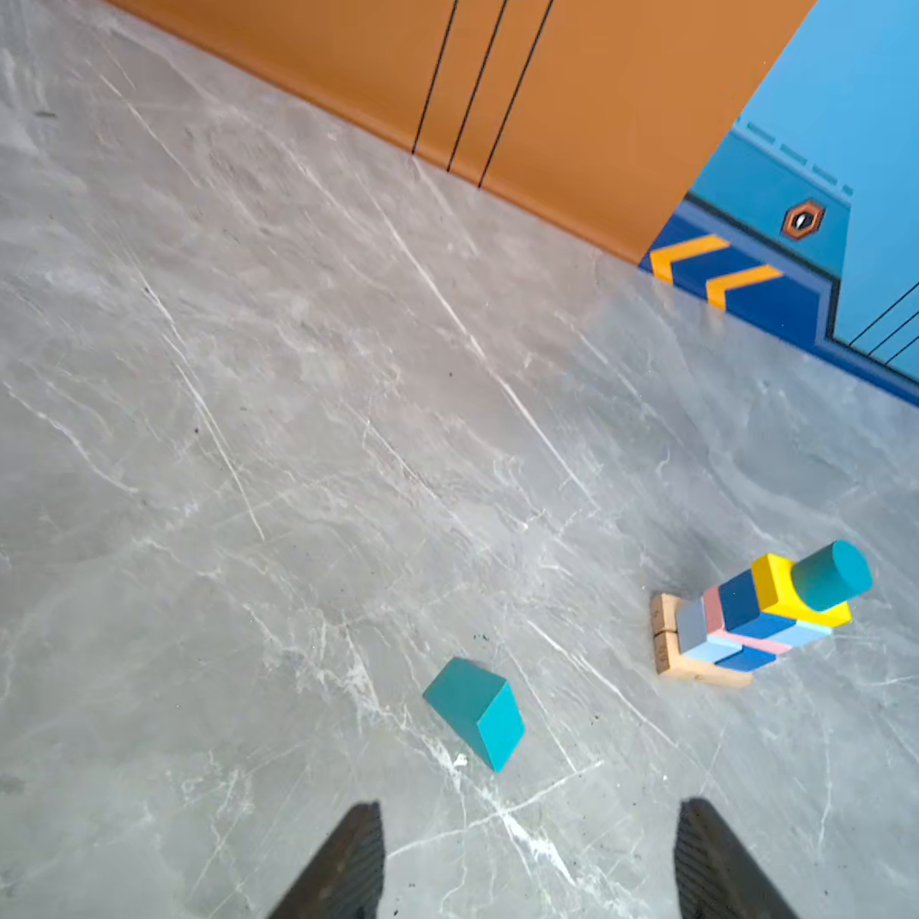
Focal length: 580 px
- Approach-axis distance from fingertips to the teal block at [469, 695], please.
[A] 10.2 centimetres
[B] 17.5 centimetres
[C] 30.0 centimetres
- B
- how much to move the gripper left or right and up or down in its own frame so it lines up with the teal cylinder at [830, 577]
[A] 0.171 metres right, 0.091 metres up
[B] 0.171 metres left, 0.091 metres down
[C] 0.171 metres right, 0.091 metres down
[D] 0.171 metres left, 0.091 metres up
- C
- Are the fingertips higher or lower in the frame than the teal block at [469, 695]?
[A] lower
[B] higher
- A
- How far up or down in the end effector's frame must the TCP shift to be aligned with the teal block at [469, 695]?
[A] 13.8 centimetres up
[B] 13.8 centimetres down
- B
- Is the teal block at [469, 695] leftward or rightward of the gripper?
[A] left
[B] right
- A
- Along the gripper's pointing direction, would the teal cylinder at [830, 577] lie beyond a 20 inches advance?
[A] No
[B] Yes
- A
